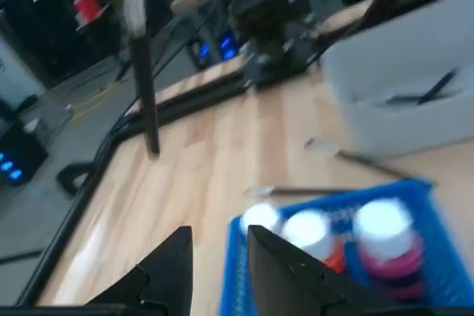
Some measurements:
fingertips—the blue basket at 449,285 distance? Reply in plain English.

Right now, the blue basket at 449,285 is 17.1 cm from the gripper tips.

